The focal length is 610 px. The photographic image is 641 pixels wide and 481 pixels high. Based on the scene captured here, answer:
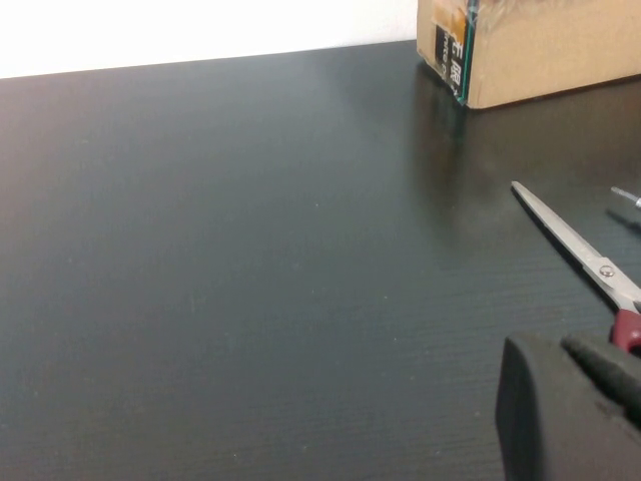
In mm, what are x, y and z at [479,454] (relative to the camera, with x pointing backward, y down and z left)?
(-251, 82, -66)

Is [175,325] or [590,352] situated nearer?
[590,352]

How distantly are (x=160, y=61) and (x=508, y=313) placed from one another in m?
0.41

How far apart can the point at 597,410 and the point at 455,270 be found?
25.5cm

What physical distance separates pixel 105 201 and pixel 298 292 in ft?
0.53

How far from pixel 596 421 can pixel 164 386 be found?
0.24 m

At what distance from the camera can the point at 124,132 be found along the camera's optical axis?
1.551 ft

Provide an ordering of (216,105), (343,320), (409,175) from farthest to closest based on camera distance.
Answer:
(216,105)
(409,175)
(343,320)

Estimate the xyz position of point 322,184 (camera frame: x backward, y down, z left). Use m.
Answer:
(-0.404, -0.046, -0.003)

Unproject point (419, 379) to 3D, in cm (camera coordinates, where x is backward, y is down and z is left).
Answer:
(-28.0, 5.8, -4.7)

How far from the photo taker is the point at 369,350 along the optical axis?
294mm

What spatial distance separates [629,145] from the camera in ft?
1.37

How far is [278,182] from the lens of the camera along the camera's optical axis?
409 millimetres

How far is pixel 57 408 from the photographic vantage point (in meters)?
0.28

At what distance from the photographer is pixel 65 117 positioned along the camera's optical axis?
0.50 meters

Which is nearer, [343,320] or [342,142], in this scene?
[343,320]

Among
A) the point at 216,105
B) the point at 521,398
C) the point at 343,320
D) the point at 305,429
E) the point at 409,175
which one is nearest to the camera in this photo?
the point at 521,398

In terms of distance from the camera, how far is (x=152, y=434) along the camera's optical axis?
0.27 m

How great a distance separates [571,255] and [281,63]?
1.071 feet

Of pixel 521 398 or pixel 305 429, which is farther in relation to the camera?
pixel 305 429

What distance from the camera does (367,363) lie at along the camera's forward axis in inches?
11.36

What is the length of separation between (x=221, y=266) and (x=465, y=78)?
0.24 meters

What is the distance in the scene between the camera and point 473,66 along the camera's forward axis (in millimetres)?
440
